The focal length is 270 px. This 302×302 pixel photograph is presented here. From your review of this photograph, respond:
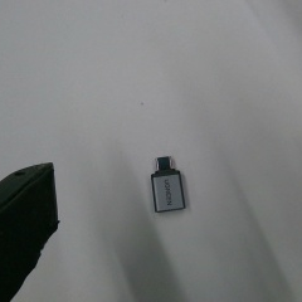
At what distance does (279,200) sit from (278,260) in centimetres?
2.8

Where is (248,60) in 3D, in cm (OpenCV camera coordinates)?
(5.7, -5.2, 15.6)

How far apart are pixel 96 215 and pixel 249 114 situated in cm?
9.6

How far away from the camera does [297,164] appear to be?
0.135 metres

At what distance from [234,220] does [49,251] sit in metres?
0.090

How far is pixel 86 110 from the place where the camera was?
0.505 ft

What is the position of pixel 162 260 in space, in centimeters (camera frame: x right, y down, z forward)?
(0.6, 5.1, 12.7)

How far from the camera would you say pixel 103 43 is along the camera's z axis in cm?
16.7

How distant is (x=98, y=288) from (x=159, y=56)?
0.419 feet

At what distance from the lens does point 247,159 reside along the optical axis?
0.138 meters

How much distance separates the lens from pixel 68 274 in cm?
12.9

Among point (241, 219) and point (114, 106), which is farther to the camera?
point (114, 106)

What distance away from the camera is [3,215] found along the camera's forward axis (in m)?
0.063

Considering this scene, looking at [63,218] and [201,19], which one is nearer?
[63,218]

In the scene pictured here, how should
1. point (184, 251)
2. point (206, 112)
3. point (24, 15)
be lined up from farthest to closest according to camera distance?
point (24, 15) → point (206, 112) → point (184, 251)

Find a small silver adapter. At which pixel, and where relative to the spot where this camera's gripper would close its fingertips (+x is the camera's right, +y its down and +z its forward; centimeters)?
[168,190], offset (-0.5, 1.3, 2.1)

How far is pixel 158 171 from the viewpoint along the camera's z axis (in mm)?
138

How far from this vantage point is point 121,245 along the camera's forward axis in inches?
5.15
